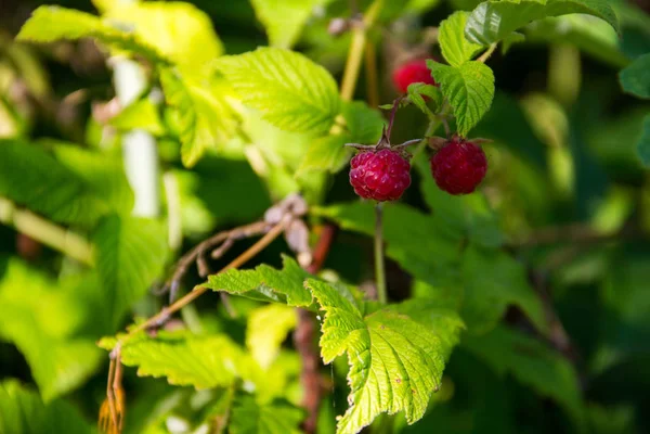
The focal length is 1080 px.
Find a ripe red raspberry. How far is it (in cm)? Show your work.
Position in the image: (379, 175)
Edge pixels: (350, 171), (410, 178)
Size in the image = sqrt((410 - 350)**2 + (178 - 171)**2) = 60 px
Actual size ~ 1.6 cm
Depth = focal length * actual size / size in the image = 1080 * 1.6 / 60 = 28.8 cm
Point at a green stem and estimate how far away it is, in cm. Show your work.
Position in the image: (379, 254)
Edge pixels: (378, 202), (382, 304)
Size in the image = sqrt((382 - 378)**2 + (304 - 202)**2) = 102 px
Actual size ~ 3.0 cm
Depth = focal length * actual size / size in the image = 1080 * 3.0 / 102 = 31.8 cm
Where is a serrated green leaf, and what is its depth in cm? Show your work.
Position in the image: (81, 28)
Edge pixels: (27, 20), (166, 60)
Size in the image = sqrt((166 - 27)**2 + (60 - 20)**2) = 145 px
Actual size ~ 4.5 cm
Depth = focal length * actual size / size in the image = 1080 * 4.5 / 145 = 33.5 cm
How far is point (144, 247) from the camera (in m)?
0.35
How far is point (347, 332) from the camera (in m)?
0.27
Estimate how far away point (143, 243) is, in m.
0.36
